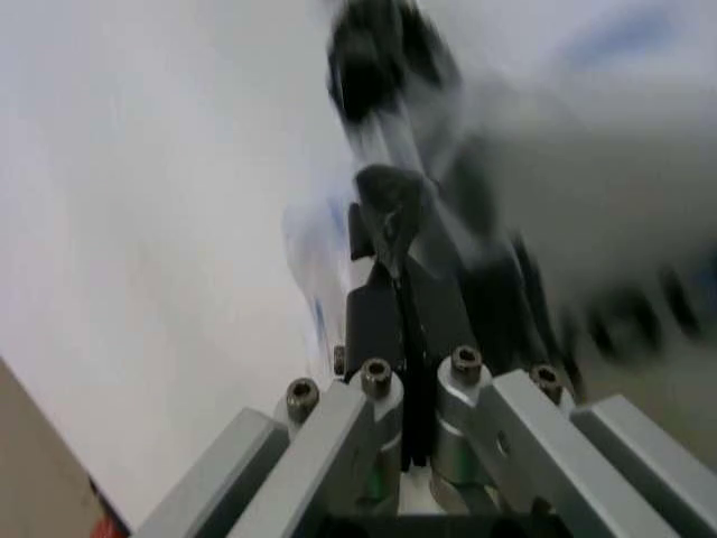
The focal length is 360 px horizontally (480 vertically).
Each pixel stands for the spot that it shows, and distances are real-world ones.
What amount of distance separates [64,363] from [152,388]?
20.3 centimetres

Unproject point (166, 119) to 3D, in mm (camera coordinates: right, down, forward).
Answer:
(-153, -93, 298)

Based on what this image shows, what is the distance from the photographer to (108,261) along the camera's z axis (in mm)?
406

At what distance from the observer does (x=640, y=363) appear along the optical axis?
17.6 cm

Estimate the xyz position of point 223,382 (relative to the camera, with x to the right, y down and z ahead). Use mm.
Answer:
(-141, 92, 397)

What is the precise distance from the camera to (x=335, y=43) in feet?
0.640

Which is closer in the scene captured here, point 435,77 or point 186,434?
point 435,77

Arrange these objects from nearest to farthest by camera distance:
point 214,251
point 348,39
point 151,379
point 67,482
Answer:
1. point 348,39
2. point 214,251
3. point 151,379
4. point 67,482

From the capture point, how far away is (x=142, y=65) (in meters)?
0.287

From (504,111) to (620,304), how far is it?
90 mm

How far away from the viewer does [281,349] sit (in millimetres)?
339

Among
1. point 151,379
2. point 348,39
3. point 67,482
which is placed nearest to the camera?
point 348,39

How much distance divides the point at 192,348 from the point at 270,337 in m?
0.117

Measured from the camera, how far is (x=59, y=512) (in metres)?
1.680

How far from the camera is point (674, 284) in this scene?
0.162m

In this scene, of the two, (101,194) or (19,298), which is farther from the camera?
(19,298)

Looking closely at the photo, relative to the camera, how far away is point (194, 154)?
298 millimetres

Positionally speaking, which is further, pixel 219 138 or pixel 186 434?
pixel 186 434

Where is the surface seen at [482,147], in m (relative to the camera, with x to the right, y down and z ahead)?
(0.064, -0.045, 0.178)

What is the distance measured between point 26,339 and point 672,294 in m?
0.785

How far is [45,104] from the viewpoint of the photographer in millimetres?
351

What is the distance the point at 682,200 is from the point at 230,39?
263 millimetres

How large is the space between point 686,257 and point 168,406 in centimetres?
51.1
